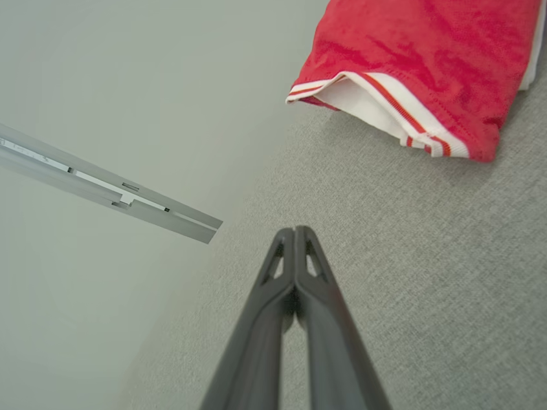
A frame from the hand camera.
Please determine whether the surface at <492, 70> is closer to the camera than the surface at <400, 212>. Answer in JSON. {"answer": true}
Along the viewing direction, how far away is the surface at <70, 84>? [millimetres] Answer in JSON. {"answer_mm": 608}
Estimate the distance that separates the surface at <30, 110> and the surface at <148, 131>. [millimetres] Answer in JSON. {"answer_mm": 212}
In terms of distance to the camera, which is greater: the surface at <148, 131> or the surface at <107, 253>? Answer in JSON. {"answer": "surface at <107, 253>"}
